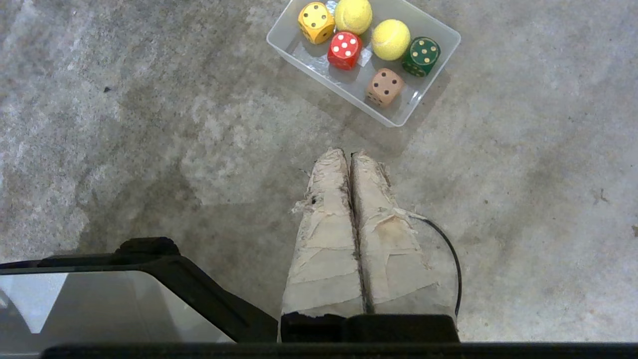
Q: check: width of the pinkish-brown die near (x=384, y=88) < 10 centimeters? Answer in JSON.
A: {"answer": true}
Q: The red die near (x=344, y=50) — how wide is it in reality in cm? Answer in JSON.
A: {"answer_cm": 5.0}
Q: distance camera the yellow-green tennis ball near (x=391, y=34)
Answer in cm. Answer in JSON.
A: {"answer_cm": 51.4}
